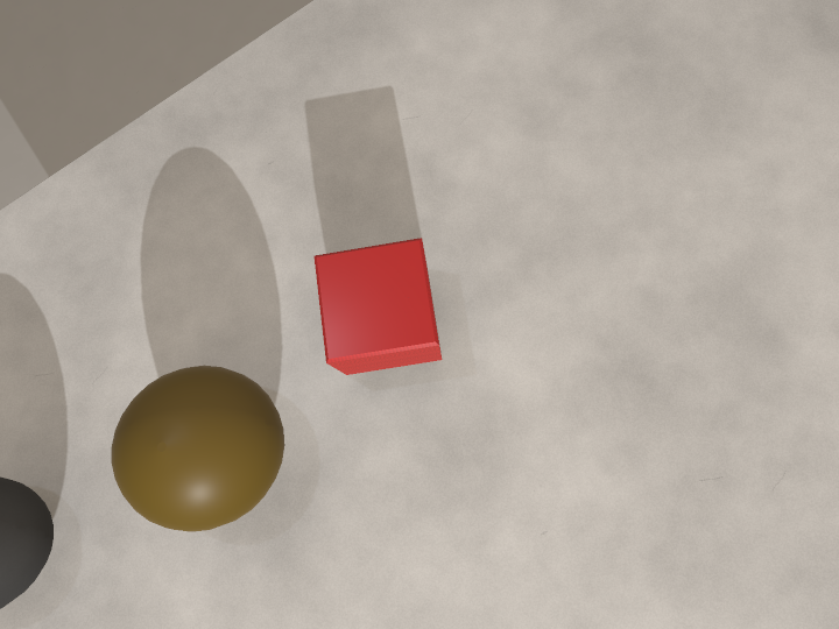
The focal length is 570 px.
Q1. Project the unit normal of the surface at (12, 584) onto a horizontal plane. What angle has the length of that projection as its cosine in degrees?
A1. 12 degrees

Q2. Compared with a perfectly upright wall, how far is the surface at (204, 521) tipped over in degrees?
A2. 25 degrees

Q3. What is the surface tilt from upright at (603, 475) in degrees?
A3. 90 degrees

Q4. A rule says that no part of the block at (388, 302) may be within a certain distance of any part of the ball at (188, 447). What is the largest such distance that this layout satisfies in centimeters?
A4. 3.0 cm

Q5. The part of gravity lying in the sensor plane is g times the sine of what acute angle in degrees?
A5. 13 degrees

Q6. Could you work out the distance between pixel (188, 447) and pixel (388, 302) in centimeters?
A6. 9.3 cm

